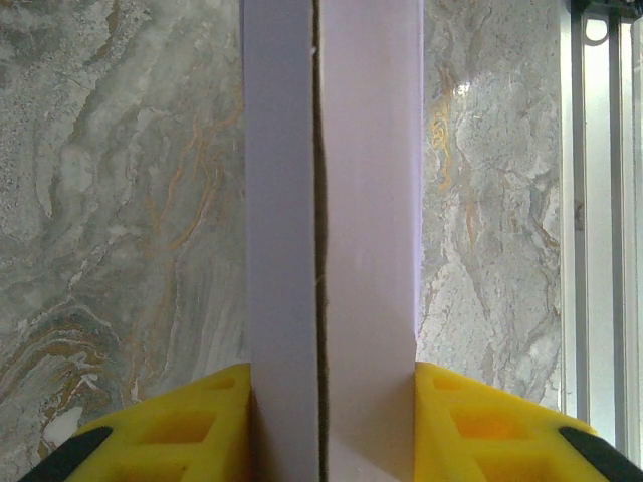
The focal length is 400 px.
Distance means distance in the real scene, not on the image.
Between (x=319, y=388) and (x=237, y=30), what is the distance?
211 millimetres

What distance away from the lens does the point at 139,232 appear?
0.680ft

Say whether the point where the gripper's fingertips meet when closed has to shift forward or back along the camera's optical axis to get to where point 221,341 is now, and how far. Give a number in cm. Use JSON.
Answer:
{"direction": "forward", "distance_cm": 12.2}

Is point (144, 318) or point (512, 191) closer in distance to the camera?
point (144, 318)

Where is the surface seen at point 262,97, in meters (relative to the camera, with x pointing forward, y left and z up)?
(0.075, 0.012, 0.027)

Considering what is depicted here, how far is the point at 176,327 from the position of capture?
210 mm

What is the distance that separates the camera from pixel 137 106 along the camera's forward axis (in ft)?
0.682

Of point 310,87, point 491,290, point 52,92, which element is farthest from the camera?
point 491,290

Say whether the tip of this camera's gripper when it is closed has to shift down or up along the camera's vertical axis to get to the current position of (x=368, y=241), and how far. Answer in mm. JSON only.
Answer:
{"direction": "up", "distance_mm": 35}

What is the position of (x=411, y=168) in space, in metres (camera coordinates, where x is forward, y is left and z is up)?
(0.079, -0.017, 0.015)

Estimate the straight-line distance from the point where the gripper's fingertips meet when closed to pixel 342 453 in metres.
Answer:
0.018

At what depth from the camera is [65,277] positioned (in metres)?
0.200

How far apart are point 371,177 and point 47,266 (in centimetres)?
19.6

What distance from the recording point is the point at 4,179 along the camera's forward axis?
0.641 ft

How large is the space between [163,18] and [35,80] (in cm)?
7.2

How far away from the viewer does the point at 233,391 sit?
7.7 centimetres

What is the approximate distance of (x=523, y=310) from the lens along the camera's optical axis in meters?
0.250

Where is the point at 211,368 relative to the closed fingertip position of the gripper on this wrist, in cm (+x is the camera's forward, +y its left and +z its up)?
(12.0, 6.4, -3.4)

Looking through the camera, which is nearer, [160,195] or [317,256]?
[317,256]

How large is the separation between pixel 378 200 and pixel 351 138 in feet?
0.042

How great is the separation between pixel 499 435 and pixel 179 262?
18.0 centimetres

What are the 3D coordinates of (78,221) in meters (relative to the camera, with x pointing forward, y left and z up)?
(0.202, 0.128, 0.010)

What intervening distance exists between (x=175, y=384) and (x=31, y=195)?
122 mm

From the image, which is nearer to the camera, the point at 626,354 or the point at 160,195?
the point at 160,195

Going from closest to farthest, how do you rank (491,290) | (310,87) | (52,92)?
(310,87) → (52,92) → (491,290)

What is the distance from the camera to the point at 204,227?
21.4cm

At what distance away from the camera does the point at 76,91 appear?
0.202m
